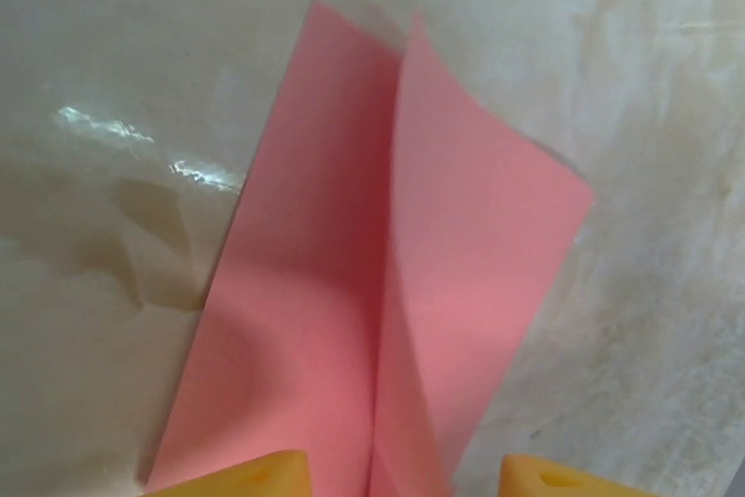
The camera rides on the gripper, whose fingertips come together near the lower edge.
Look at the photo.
end effector tip to the sheet located at column 320, row 301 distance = 39 millimeters
